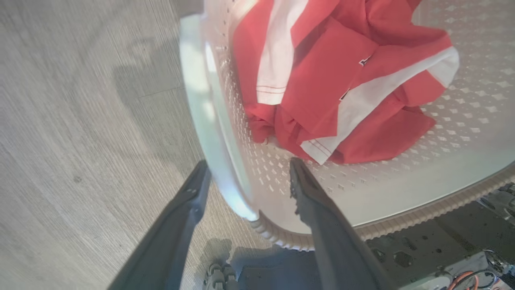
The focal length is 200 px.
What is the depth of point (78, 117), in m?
0.23
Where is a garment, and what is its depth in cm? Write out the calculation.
Position in the image: (374, 63)
Edges: (240, 81), (450, 81)
Size in pixels = 450 − 240 = 210 px
True size ≈ 19.1 cm
Distance = focal length × true size / size in pixels = 200 × 19.1 / 210 = 18.2 cm
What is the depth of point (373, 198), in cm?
19.5
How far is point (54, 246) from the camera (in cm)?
30.2
